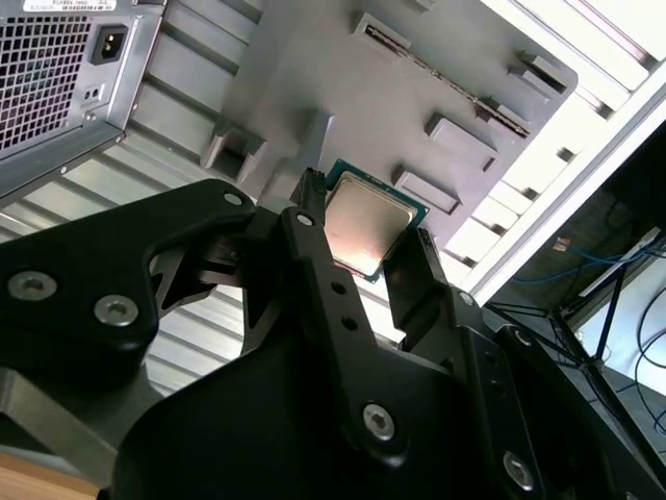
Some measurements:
* **nearest to cam (the point at (210,72)|the point at (548,322)):** the point at (210,72)
* **spatial distance the cpu at (364,223) to the point at (47,171):** 0.203 m
* **depth reading for the cpu at (364,223):** 0.150 m
* **camera-nearest of the point at (156,249) and the point at (47,171):** the point at (156,249)
* **closer: the point at (571,217) or the point at (122,25):** the point at (122,25)
* **Euclidean the point at (483,89)–the point at (156,249):** 0.286 m
* **range to the point at (483,89):** 0.298 m
